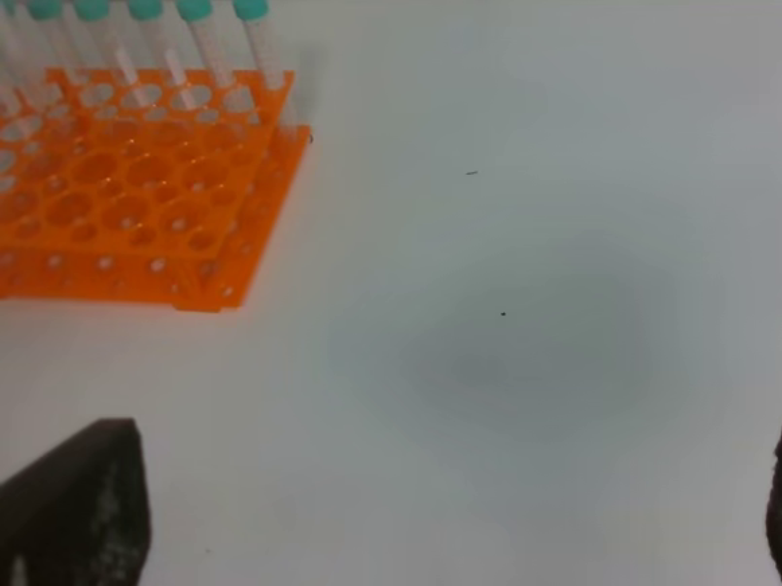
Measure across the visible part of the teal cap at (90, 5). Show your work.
Actual size ≈ 2.2 cm
Opposite edges: (75, 11), (108, 0)
Size in the image = √((108 - 75)² + (11 - 0)²) = 35 px
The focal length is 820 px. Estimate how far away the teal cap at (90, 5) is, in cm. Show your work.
Depth = focal length · actual size / size in the image = 820 · 2.2 / 35 = 51.5 cm
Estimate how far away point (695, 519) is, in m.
0.39
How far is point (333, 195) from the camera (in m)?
0.55
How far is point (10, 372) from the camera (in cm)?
47.1
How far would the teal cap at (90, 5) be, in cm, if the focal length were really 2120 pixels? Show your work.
Depth = focal length · actual size / size in the image = 2120 · 2.2 / 35 = 133.3 cm
